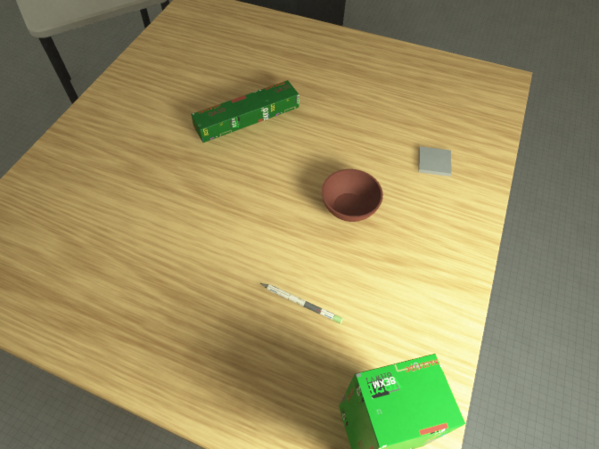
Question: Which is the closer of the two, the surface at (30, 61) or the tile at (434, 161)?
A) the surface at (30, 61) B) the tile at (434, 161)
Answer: B

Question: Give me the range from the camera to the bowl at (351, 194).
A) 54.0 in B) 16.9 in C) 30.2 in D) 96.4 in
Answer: C

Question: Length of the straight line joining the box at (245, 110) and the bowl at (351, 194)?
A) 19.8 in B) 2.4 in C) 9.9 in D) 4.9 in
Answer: C

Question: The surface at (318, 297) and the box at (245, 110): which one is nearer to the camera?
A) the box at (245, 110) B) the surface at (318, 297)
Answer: B

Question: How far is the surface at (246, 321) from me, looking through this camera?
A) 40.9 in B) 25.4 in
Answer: B

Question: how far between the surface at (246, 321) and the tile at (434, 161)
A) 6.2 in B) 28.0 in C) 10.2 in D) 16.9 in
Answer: D

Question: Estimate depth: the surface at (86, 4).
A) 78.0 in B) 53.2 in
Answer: B

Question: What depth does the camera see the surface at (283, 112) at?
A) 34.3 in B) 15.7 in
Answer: A

